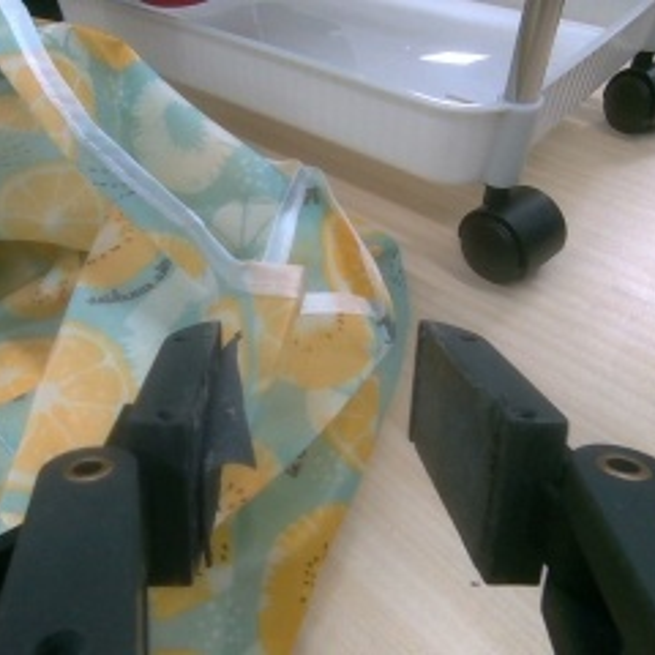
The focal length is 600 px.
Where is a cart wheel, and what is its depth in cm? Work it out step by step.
Location: (511, 233)
Opposite edges: (473, 268), (544, 197)
Span in the image = √((544 - 473)² + (268 - 197)²) = 100 px
True span ≈ 3.9 cm
Distance from the camera = focal length · true span / span in the image = 600 · 3.9 / 100 = 23.4 cm
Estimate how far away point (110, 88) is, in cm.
21.1
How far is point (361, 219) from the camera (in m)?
0.295
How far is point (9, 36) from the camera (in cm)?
17.9
